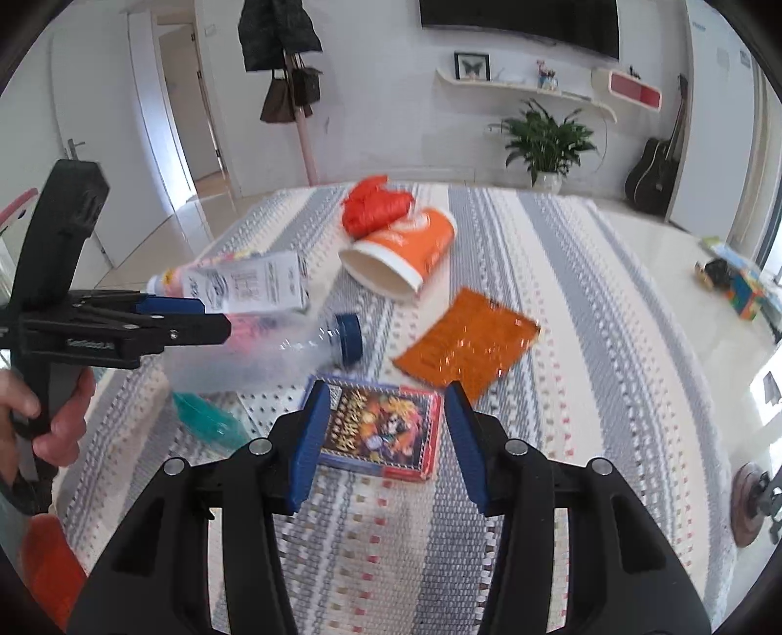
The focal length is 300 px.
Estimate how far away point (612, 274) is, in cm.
30.6
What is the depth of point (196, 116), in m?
2.288
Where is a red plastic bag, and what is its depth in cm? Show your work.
Location: (370, 206)
Edge pixels: (342, 223), (394, 191)
Size in pixels = sqrt((394 - 342)^2 + (223 - 191)^2) = 61 px
True size ≈ 7.9 cm
Depth = focal length * true size / size in pixels = 300 * 7.9 / 61 = 38.9 cm
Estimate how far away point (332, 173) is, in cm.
167.5
